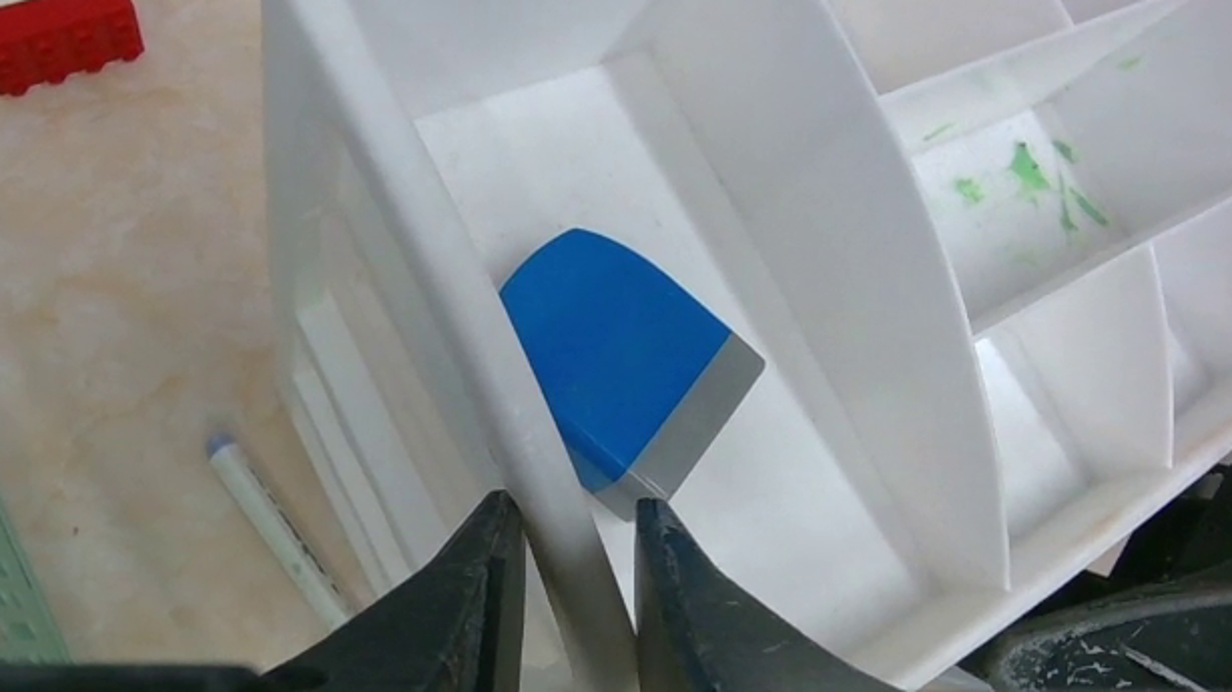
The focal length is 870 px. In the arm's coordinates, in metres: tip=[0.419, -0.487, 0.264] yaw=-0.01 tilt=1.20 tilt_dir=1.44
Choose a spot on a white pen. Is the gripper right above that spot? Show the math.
White pen: pixel (251, 496)
Going straight down, the gripper lands at: (576, 519)
Offset right in the image ≈ -0.065 m
Offset up in the image ≈ 0.046 m
Image right, in the arm's axes = (cos(yaw), sin(yaw)) = (cos(-0.01), sin(-0.01)) = (1.000, -0.010)
Image up, in the arm's axes = (-sin(yaw), cos(yaw)) = (0.010, 1.000)
Move = offset right * image right + offset up * image up = -0.065 * (1.000, -0.010) + 0.046 * (0.010, 1.000) = (-0.065, 0.047) m
Target = tip + move = (0.419, -0.487) + (-0.065, 0.047) = (0.354, -0.440) m
Length of the move = sqrt((-0.065)^2 + 0.047^2) = 0.080 m
Lined up (within 0.02 m)? 0.080 >= 0.02, so no
